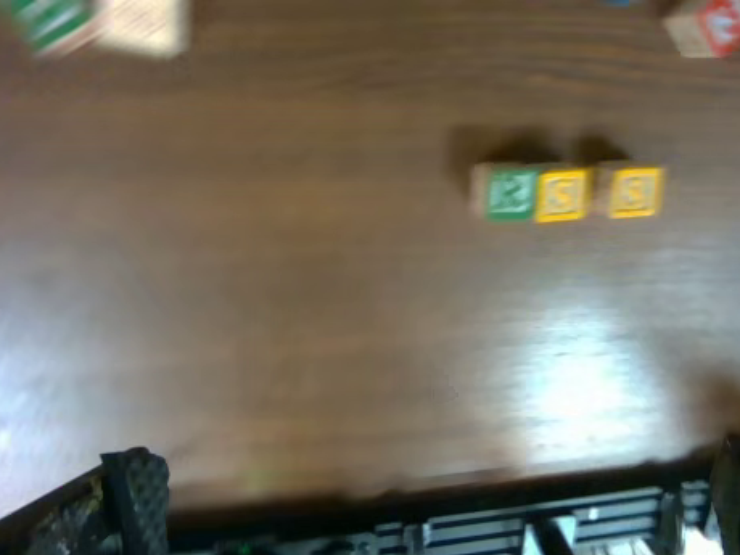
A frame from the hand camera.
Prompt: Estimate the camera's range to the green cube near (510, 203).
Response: Somewhere near 313 mm.

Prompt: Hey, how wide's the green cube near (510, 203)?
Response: I'd say 29 mm.

